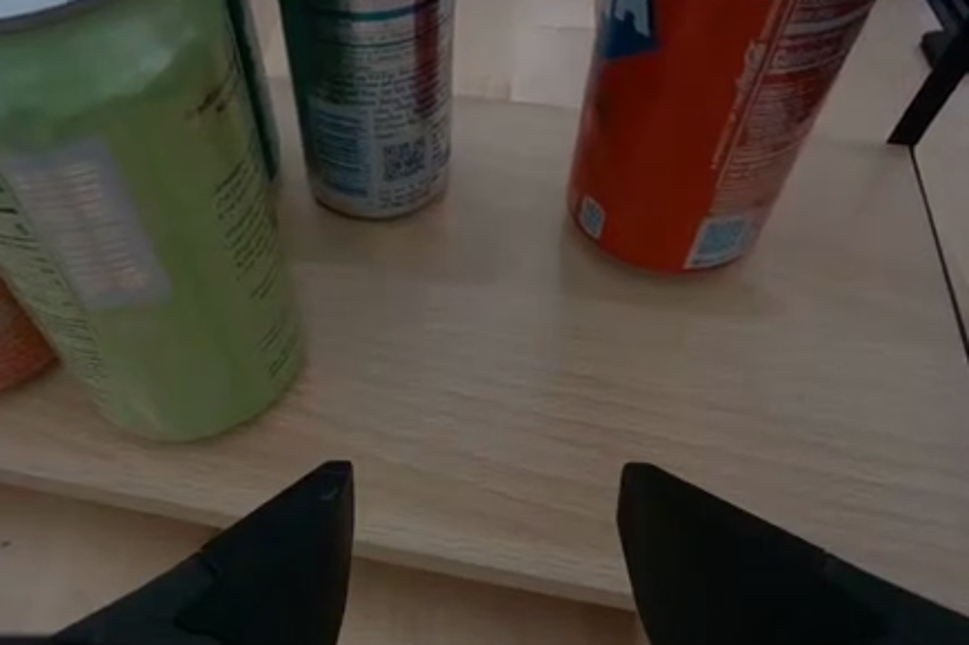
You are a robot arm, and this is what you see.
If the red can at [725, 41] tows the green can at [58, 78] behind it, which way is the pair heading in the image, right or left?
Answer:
Right
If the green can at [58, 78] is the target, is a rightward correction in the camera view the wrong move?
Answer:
Yes
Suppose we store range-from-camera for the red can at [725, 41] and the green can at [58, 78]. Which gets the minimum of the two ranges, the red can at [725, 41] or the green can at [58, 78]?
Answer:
The green can
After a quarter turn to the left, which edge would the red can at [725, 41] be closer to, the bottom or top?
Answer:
Top
